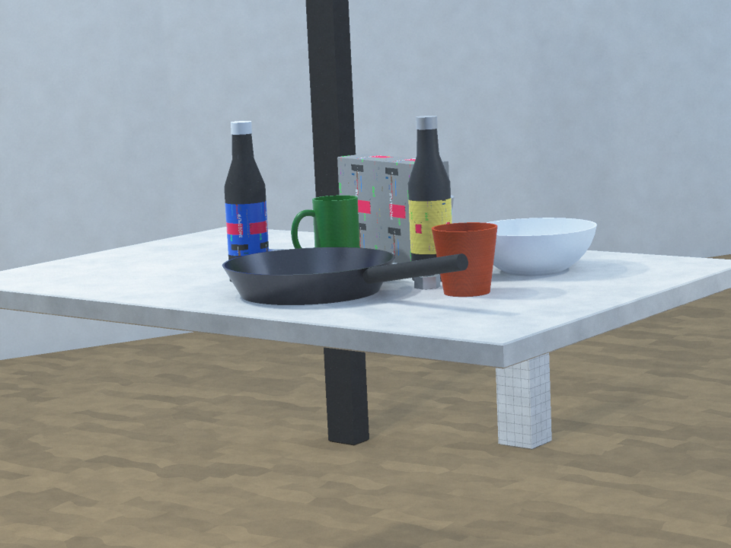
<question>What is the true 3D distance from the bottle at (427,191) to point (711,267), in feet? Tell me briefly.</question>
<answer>approx 1.4 feet</answer>
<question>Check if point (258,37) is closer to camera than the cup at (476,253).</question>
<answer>no</answer>
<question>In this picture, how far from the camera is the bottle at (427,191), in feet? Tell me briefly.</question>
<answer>7.9 feet, roughly.</answer>
